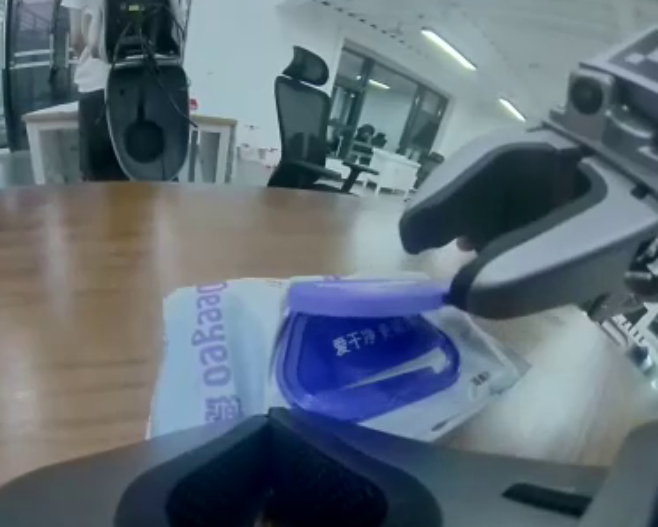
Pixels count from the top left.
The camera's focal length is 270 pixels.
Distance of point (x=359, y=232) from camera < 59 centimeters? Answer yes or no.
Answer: yes
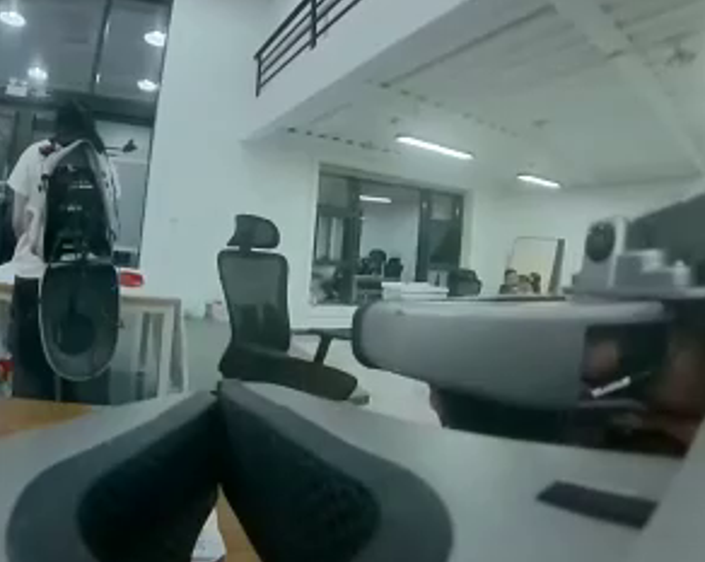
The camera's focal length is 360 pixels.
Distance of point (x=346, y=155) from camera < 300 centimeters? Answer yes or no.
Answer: no
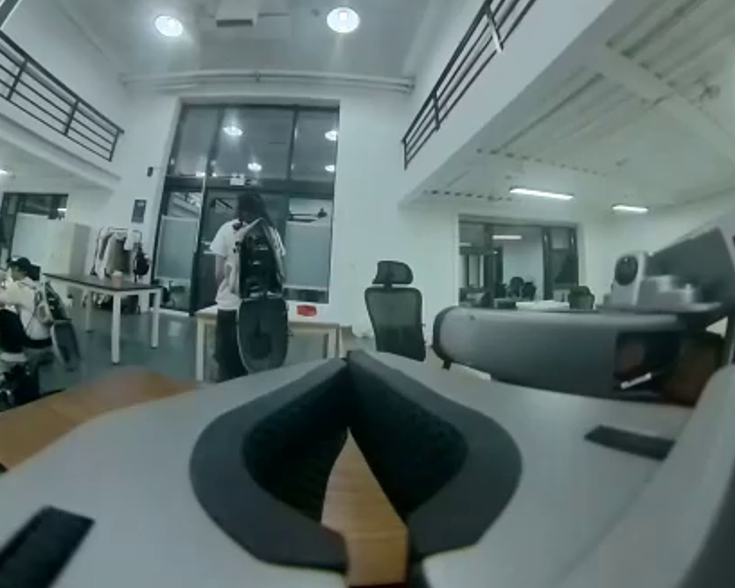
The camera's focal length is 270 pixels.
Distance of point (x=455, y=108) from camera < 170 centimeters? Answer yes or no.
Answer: no
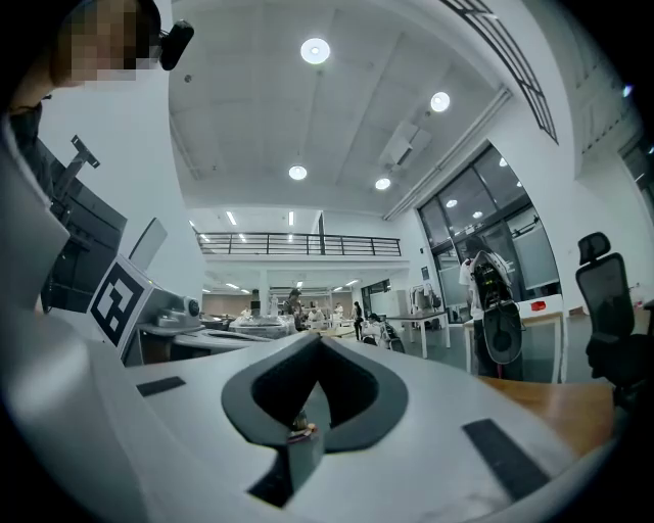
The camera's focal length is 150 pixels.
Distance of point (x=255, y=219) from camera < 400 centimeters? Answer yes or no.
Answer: no
